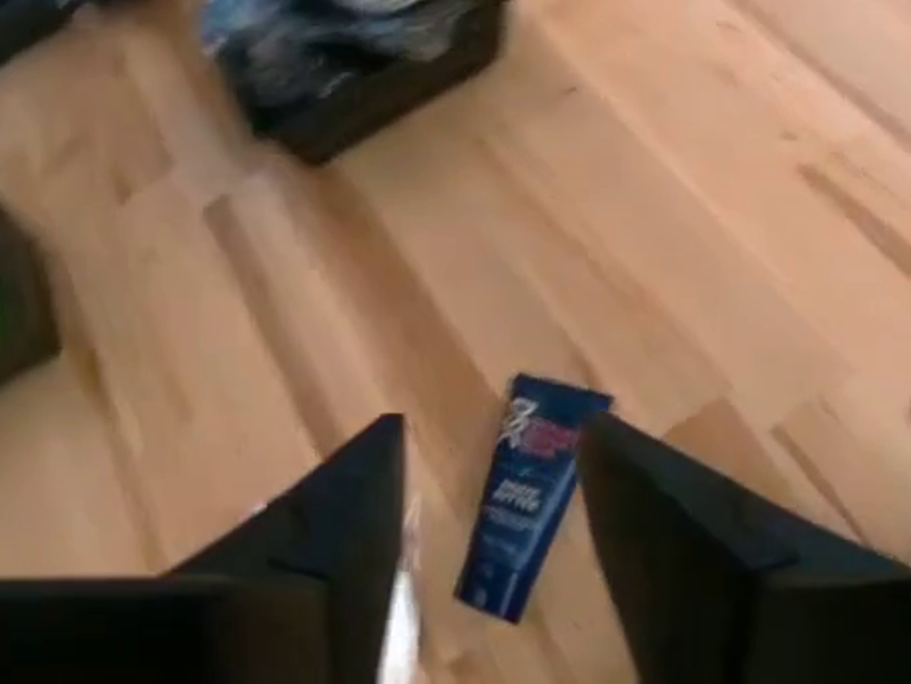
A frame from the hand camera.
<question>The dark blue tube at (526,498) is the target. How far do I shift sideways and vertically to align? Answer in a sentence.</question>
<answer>The lateral and vertical move bringing the gripper in line with the dark blue tube at (526,498) is 2.4 centimetres right and 10.5 centimetres down.</answer>
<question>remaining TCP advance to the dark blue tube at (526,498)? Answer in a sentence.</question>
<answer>Projected onto the approach axis, the distance from the fingertips to the dark blue tube at (526,498) comes to 12.8 centimetres.</answer>
